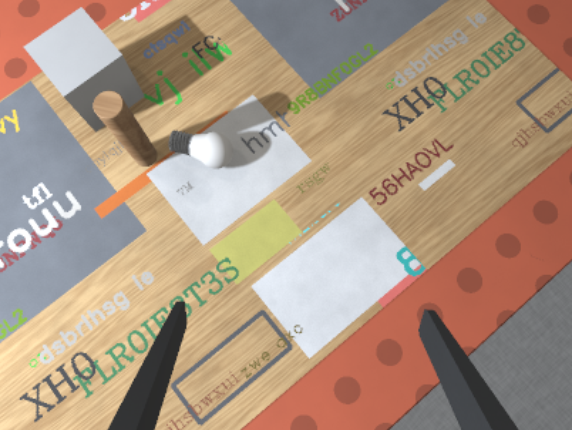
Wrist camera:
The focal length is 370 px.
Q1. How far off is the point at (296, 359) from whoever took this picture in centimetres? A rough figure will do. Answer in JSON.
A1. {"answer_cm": 28}

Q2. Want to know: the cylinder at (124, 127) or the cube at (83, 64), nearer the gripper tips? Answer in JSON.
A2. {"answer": "cylinder"}

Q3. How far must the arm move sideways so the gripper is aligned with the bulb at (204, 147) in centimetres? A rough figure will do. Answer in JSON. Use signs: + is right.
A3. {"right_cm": -6}

